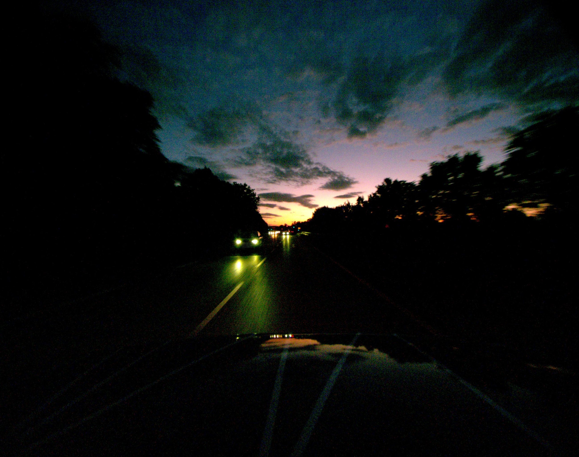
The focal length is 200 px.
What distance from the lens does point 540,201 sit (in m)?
17.6

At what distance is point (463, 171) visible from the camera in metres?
21.3

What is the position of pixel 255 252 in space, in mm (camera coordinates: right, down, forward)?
(-2888, 1732, 16576)

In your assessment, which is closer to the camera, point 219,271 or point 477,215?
point 219,271

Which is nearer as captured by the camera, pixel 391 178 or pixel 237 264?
pixel 237 264

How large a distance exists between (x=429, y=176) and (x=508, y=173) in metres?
6.79

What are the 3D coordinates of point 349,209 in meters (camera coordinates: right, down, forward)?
(18.37, -6.56, 63.09)

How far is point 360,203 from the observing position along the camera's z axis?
173 ft

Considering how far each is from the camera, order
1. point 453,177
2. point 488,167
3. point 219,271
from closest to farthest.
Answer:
point 219,271 → point 488,167 → point 453,177

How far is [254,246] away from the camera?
52.7 ft

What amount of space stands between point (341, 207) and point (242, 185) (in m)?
33.1

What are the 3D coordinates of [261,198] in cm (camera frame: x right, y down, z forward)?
(-941, -1028, 6507)

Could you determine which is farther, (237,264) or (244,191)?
(244,191)

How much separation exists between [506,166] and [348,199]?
162ft

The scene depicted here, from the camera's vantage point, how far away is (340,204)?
69.9 m

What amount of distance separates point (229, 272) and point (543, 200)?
2619cm

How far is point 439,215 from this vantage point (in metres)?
23.4

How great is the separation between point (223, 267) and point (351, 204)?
60.1 meters

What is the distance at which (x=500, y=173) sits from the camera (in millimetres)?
16119

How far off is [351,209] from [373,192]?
20486 millimetres

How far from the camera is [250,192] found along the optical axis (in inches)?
2461

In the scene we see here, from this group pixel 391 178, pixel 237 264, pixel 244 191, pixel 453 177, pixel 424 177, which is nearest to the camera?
pixel 237 264

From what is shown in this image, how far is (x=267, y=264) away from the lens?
1046 cm
